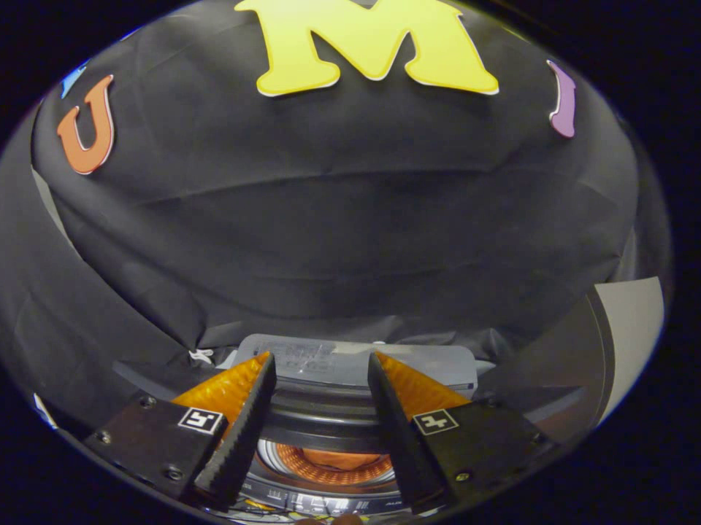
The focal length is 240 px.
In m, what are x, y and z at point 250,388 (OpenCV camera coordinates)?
(-0.049, 0.075, 0.096)

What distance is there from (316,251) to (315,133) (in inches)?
10.26

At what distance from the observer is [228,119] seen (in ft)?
0.792

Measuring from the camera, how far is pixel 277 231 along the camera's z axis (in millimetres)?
434

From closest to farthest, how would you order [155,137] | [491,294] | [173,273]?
[155,137], [491,294], [173,273]

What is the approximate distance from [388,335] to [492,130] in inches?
20.73

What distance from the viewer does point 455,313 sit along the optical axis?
0.486m

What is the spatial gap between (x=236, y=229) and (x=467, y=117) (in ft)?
1.555

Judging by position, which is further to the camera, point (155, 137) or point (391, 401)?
point (155, 137)

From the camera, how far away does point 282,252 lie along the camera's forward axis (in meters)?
0.469

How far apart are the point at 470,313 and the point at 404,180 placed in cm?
36.1

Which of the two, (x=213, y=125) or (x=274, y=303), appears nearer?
(x=213, y=125)

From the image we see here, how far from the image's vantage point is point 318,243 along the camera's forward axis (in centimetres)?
45.2

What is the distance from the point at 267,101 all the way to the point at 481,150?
0.323 meters

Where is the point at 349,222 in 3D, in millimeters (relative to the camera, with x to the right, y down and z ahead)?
(-1, -82, 416)

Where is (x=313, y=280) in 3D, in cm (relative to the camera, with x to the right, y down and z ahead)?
(-7.8, 4.3, 49.4)

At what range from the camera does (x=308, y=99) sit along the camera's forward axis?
228mm

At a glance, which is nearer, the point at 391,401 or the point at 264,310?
the point at 391,401

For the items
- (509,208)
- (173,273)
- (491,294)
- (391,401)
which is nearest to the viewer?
(391,401)

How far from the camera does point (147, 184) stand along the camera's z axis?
0.320 meters

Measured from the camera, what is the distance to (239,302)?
576 mm

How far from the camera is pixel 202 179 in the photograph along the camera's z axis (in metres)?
0.332

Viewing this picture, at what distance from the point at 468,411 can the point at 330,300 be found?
1.551 ft
